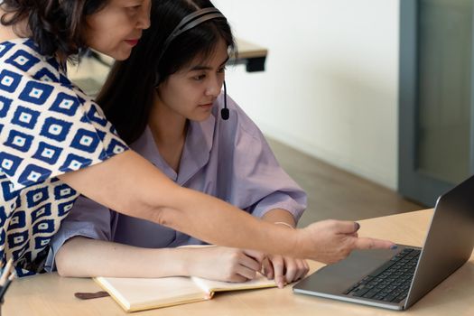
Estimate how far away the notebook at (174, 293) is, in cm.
265.4
